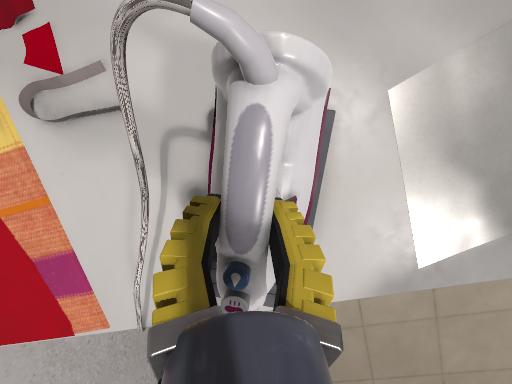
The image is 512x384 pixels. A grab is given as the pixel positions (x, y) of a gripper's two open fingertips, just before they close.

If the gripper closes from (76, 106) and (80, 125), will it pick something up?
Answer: Yes

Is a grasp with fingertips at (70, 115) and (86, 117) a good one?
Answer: No

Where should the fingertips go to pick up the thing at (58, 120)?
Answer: [[63, 109], [71, 128]]

